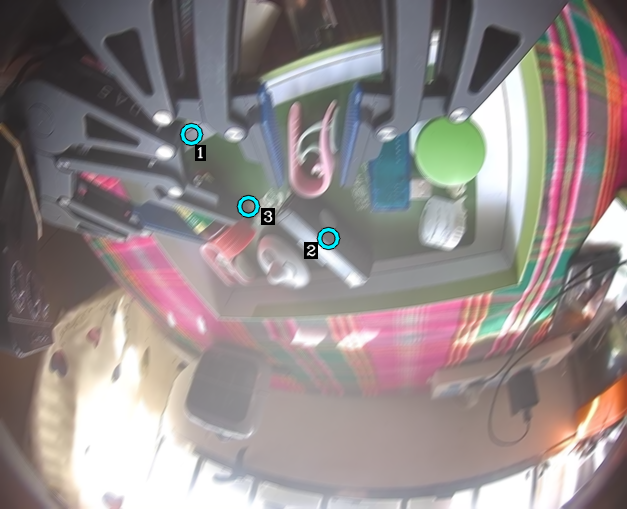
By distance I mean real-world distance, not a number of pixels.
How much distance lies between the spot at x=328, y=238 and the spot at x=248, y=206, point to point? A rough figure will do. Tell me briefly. roughly 6 centimetres
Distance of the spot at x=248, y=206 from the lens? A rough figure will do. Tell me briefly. It's roughly 16 centimetres from the lens.
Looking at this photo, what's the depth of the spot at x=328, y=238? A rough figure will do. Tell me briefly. Looks like 13 centimetres.
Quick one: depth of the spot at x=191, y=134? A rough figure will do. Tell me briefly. That's 13 centimetres.
